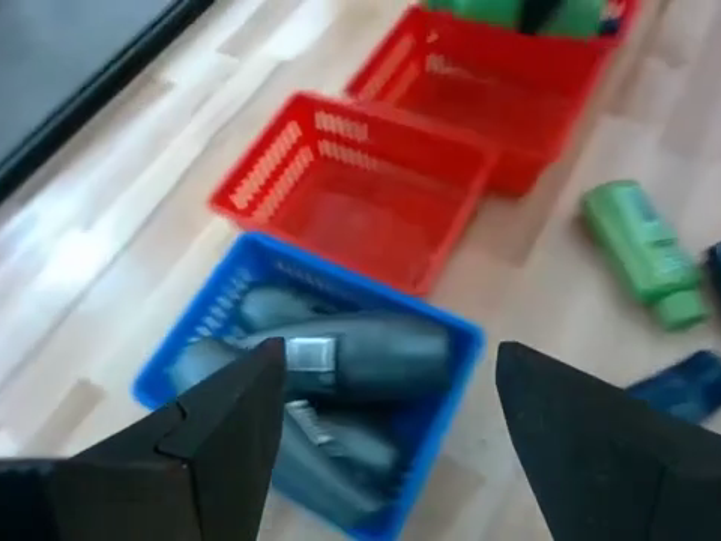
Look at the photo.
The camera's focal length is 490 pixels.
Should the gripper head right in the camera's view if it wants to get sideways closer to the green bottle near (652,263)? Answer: yes
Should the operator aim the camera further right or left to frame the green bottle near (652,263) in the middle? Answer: right
